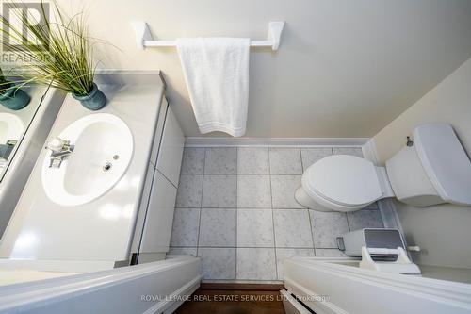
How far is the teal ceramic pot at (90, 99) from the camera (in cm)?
84.8
